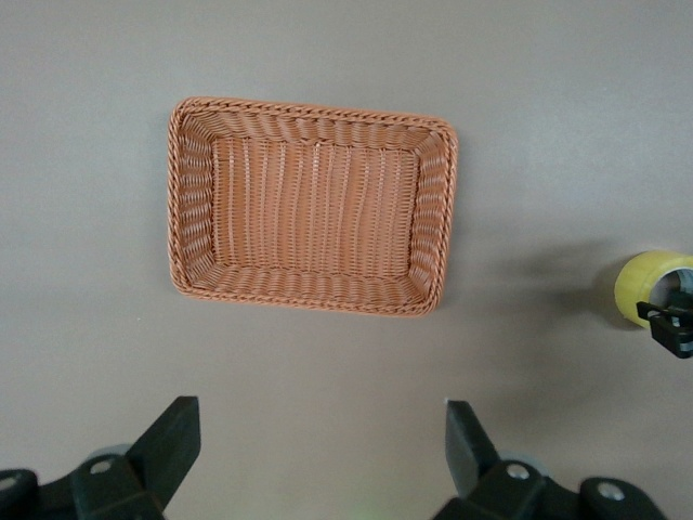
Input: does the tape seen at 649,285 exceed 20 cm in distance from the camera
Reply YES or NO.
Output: YES.
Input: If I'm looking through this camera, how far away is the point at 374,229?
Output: 56.9 cm.
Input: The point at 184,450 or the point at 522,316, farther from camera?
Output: The point at 522,316.
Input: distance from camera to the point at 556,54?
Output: 52.8 cm.
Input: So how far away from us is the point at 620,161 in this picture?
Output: 55.2 cm.
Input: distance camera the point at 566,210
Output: 56.4 cm.
